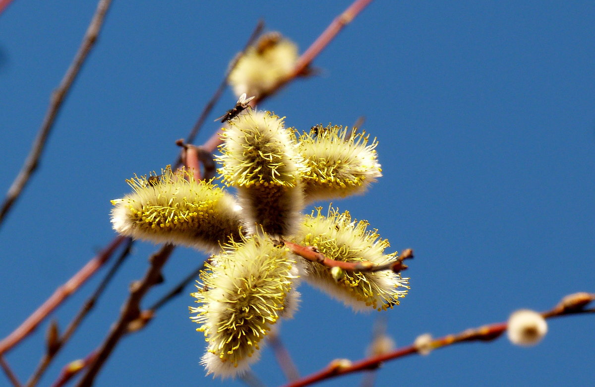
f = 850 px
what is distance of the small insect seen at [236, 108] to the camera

18.6 centimetres

